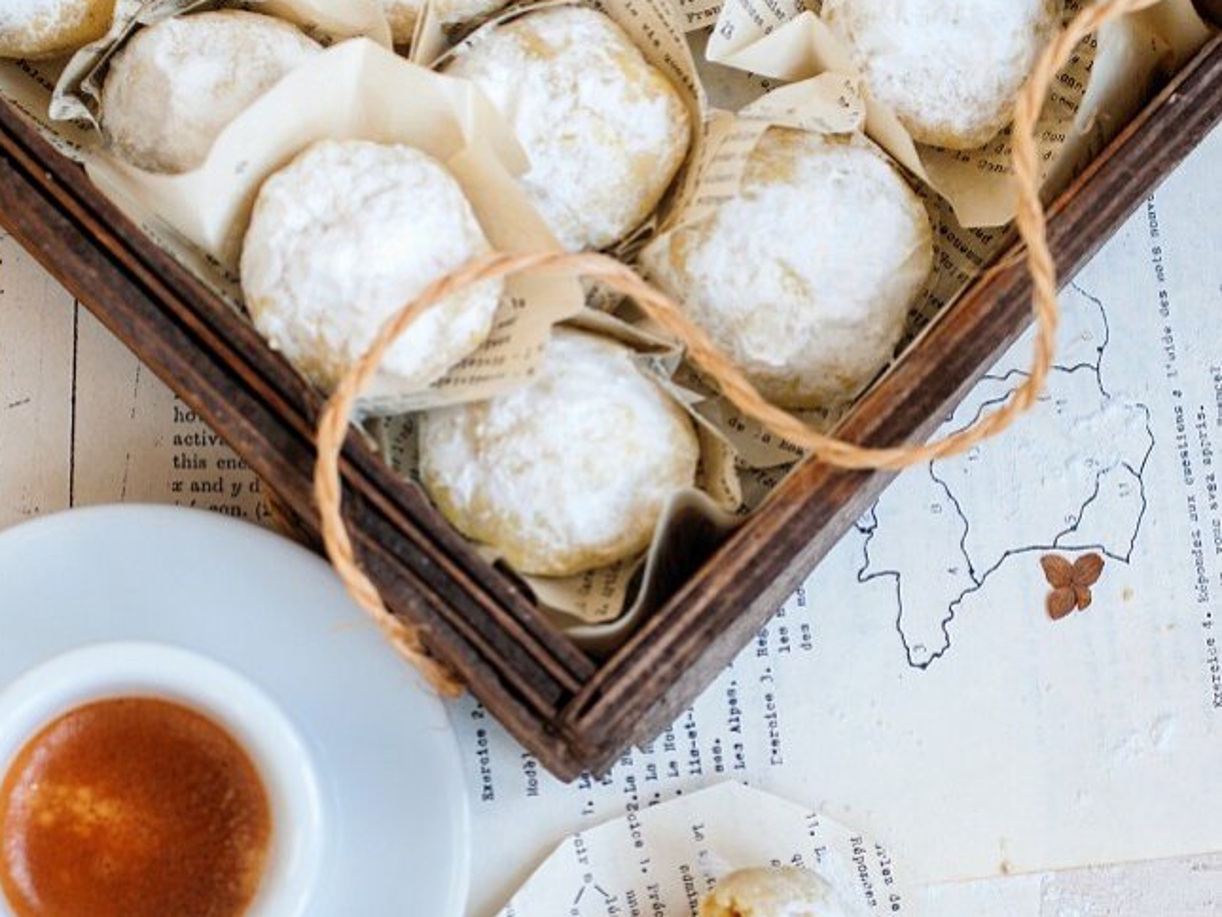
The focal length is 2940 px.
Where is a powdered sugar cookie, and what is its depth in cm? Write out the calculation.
Pixel: (802, 266)
Edges: (745, 372), (868, 143)
Size in pixels = √((868 − 745)² + (372 − 143)²) = 260 px
Actual size ≈ 4.4 cm
Depth = focal length × actual size / size in pixels = 2940 × 4.4 / 260 = 49.8 cm
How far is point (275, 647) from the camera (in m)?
0.517
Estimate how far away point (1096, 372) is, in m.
0.546
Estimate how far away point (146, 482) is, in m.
0.544
